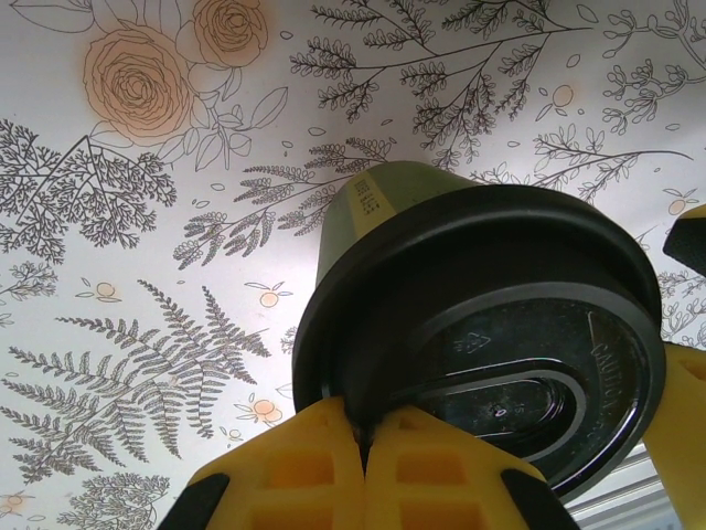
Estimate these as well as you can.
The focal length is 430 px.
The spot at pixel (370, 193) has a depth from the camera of 13.3cm.
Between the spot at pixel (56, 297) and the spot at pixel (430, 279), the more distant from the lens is the spot at pixel (56, 297).
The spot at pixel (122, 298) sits 19.8cm from the camera.
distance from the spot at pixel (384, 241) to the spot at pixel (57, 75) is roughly 15.4cm
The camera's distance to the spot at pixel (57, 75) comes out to 15.8cm.
